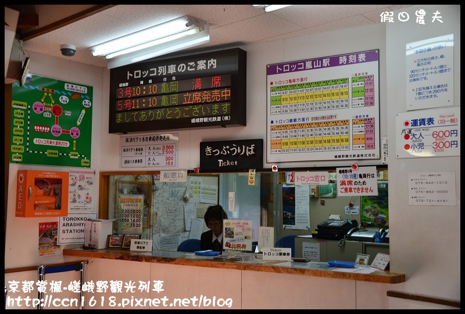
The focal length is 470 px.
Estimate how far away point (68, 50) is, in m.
4.348
